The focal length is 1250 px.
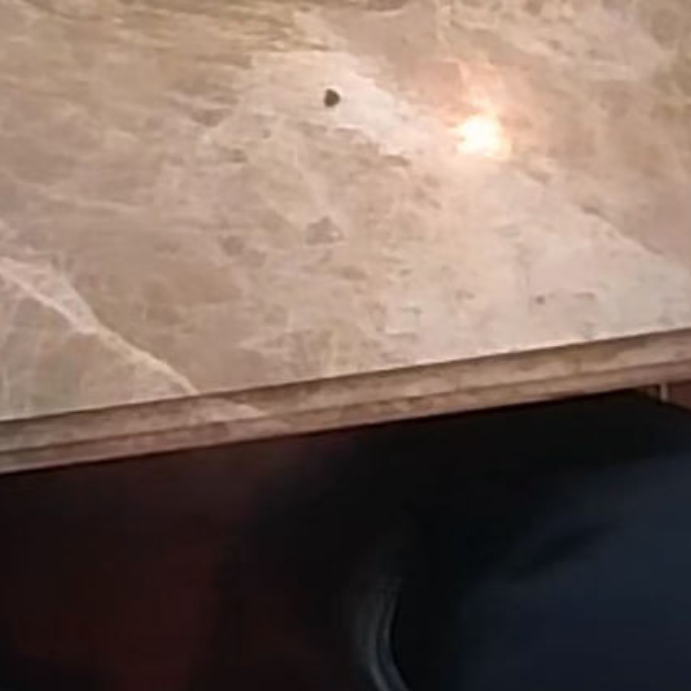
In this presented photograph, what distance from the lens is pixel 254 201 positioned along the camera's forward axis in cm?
40.0

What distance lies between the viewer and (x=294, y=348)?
15.93 inches

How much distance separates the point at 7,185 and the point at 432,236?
138 millimetres

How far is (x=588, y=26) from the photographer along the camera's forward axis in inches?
16.03

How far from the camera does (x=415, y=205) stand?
40.6 centimetres

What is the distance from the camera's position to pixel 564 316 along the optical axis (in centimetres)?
41.2

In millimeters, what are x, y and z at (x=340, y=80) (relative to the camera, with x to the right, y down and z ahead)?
(-2, -85, 400)

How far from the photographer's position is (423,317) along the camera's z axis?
1.342ft

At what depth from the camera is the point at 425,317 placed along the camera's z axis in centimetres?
40.9

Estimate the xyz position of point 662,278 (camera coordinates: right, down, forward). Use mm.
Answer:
(102, -22, 415)

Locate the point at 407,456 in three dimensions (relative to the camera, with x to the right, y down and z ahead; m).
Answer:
(0.034, 0.062, 0.715)

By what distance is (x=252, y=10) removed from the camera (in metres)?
0.396

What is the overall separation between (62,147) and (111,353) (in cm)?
6.8

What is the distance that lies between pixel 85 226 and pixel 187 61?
6.2cm

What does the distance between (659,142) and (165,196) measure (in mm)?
161

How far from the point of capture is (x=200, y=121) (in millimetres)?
395

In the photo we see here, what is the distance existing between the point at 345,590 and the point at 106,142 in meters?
0.433

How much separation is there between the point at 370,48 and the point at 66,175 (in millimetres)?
106
